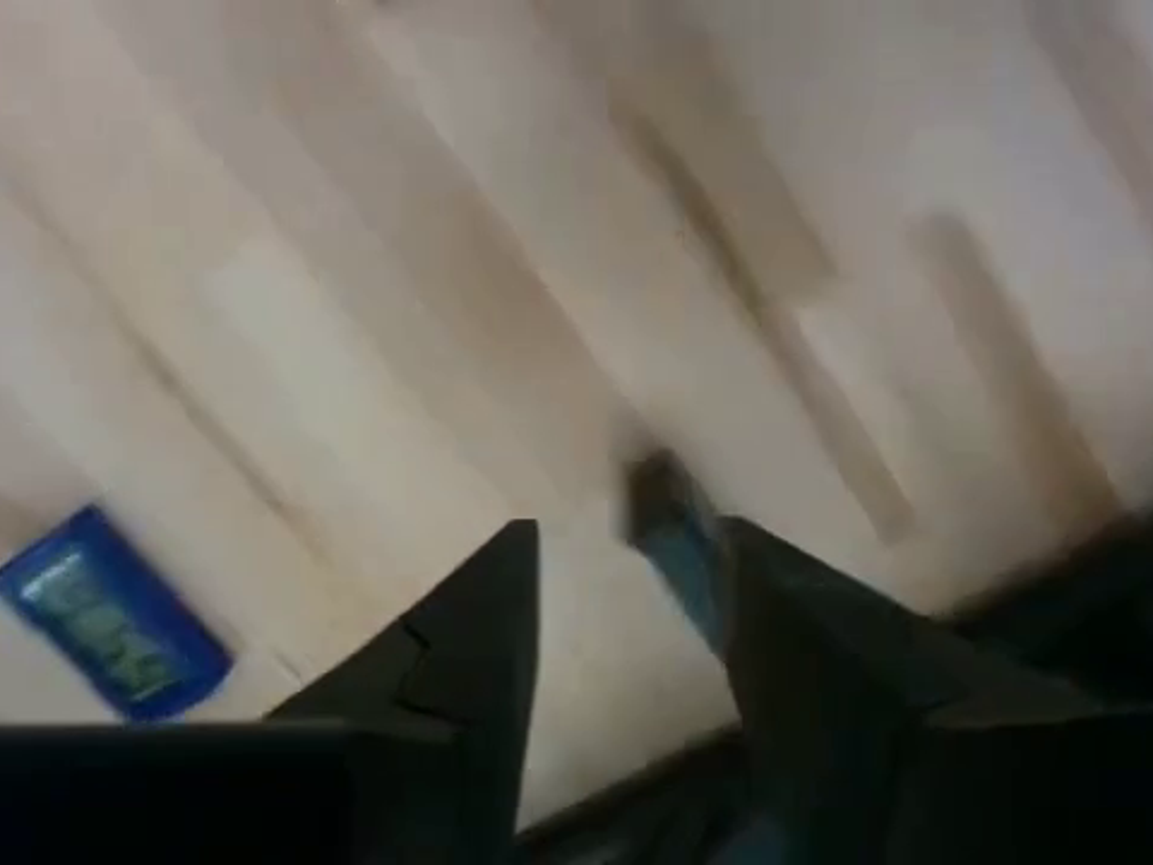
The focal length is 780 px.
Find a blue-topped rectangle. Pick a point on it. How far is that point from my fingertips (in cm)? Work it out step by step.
Where the fingertips would meet: at (642, 558), depth ≈ 10.9 cm
Blue-topped rectangle: at (104, 611), depth ≈ 21.8 cm
Ahead = object depth - fingertip depth = 21.8 - 10.9 = 10.9 cm
Right of the fingertips ≈ -14.0 cm
Down from the fingertips ≈ 3.4 cm
Straight-line distance = sqrt(ahead^2 + right^2 + down^2) = sqrt(10.9^2 + (-14.0)^2 + 3.4^2) = 18.1 cm
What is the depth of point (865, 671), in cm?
6.4
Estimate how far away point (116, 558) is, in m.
0.218
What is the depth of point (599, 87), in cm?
16.9
